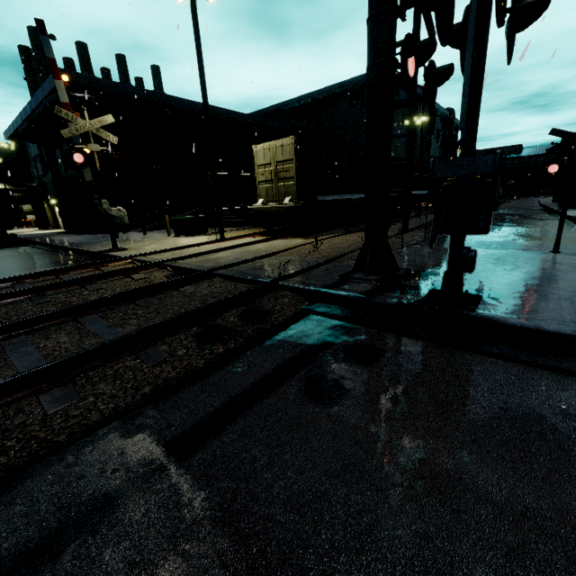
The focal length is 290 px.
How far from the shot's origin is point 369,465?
2.04 metres

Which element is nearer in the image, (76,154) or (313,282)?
(313,282)

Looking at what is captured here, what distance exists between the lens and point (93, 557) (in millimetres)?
1599

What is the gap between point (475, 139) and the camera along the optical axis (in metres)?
3.52

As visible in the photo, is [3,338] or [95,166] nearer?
[3,338]

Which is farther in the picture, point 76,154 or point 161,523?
point 76,154

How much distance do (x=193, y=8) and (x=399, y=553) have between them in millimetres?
16066

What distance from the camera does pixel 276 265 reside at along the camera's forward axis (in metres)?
7.41

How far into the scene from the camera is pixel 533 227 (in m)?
13.9

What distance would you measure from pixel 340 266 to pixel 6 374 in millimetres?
5876

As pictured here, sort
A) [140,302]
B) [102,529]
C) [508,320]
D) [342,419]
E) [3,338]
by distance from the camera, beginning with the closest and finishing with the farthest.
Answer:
[102,529] → [342,419] → [508,320] → [3,338] → [140,302]

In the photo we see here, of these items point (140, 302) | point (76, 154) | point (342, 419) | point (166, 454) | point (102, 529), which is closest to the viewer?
point (102, 529)

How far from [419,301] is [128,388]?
385 centimetres

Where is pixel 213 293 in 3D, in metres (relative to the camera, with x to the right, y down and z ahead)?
(-1.49, 0.12, 5.77)

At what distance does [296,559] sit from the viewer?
1.54 meters

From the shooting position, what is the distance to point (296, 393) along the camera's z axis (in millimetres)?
2850

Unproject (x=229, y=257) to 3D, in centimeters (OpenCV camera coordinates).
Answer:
(-178, -92, 881)

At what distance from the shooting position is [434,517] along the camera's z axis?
169 cm

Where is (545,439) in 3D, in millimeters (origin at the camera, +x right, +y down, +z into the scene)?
(1938, 1140, 2164)

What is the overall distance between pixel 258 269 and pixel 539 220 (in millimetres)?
18060

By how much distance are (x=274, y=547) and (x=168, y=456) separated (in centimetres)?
106

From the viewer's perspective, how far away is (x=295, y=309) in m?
4.87

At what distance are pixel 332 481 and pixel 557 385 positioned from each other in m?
2.43
